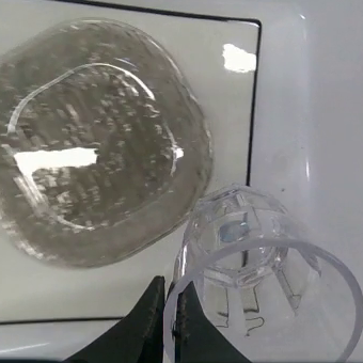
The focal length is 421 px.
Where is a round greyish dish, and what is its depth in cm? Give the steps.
Pixel: (83, 153)
Edges: (24, 44), (145, 246)
Span in pixels = √((145 - 24)² + (246 - 44)²) = 235 px
Actual span ≈ 15.0 cm
Distance from the camera = focal length × actual span / span in pixels = 421 × 15.0 / 235 = 26.9 cm
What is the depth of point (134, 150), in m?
0.282
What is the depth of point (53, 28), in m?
0.259
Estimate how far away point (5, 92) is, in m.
0.257
